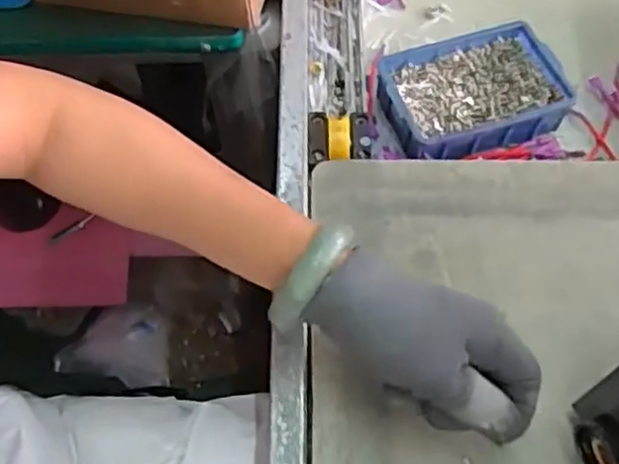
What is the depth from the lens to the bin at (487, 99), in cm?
60.0
